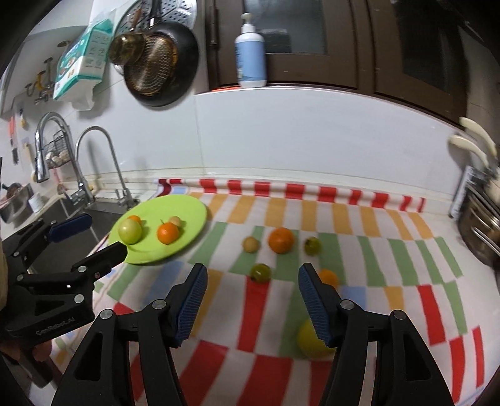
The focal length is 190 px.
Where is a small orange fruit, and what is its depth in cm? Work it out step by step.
Location: (282, 239)
Edges: (271, 232), (291, 248)
Span in pixels = √((291 − 271)² + (248 − 232)²) = 26 px
Real span ≈ 3.9 cm
Depth = focal length × real span / span in pixels = 190 × 3.9 / 26 = 28.5 cm
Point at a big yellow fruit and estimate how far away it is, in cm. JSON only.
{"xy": [309, 344], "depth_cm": 15.1}
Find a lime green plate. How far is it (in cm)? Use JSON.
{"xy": [158, 209], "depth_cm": 41.6}
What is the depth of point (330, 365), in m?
0.151
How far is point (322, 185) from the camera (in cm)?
40.6
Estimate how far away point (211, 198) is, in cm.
45.8
